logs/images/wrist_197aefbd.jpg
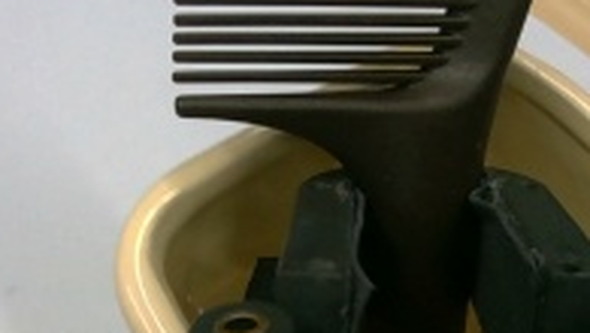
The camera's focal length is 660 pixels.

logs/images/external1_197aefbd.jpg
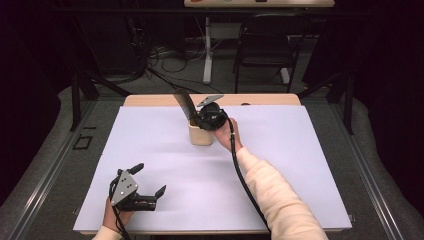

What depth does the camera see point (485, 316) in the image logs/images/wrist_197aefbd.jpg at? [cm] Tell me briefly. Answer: Depth: 8.9 cm.
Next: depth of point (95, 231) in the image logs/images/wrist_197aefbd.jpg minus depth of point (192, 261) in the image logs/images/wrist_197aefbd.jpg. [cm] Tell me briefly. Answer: 12.8 cm more distance.
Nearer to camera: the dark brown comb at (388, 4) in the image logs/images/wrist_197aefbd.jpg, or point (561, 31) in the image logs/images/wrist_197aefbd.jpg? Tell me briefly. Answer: The dark brown comb at (388, 4) in the image logs/images/wrist_197aefbd.jpg is in front.
